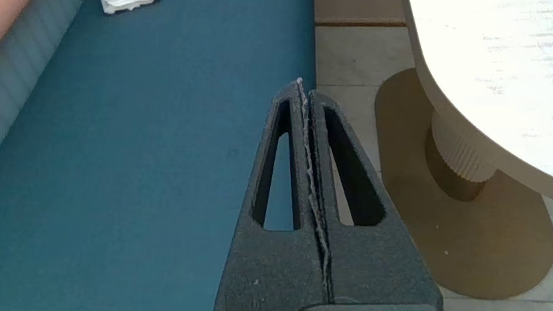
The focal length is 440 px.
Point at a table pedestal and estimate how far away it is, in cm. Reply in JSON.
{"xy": [476, 217], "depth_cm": 115.7}
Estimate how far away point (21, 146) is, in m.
0.79
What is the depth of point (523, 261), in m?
1.07
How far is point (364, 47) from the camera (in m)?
1.74
